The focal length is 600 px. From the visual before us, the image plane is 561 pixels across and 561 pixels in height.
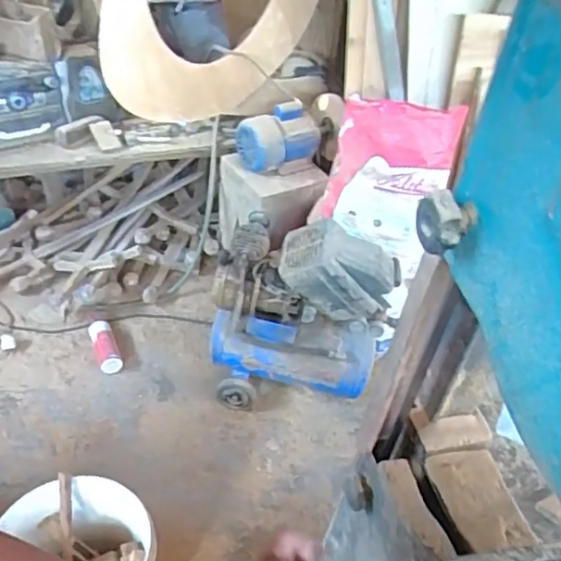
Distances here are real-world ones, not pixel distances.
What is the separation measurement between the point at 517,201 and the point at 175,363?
156.7 centimetres

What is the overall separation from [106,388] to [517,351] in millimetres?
1559

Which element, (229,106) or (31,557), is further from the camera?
(229,106)

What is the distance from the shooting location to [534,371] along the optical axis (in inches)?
14.59

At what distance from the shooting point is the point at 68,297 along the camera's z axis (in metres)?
1.935

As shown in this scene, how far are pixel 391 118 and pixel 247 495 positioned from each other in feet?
3.570

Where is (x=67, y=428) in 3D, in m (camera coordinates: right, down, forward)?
(-0.591, 0.410, 1.659)

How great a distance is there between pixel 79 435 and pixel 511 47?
155.1 centimetres

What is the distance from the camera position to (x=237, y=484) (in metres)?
1.603

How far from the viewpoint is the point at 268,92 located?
191.0cm

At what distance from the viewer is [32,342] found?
188.8 cm

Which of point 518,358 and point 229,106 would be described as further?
point 229,106

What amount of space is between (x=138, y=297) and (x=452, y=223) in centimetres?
172.7

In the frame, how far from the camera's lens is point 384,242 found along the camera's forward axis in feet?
5.525

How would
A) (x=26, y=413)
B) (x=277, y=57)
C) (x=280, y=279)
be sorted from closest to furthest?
(x=280, y=279), (x=26, y=413), (x=277, y=57)

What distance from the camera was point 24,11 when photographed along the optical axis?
1855 millimetres

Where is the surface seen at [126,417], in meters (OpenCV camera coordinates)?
(-0.444, 0.398, 1.725)

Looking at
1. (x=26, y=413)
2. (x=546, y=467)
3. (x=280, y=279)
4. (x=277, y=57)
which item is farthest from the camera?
(x=277, y=57)

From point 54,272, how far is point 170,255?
0.391m

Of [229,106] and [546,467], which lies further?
[229,106]

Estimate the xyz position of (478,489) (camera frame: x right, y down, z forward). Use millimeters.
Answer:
(213, 225, 631)

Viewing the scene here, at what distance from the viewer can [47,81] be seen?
1.871 meters

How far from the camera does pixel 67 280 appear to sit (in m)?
1.969
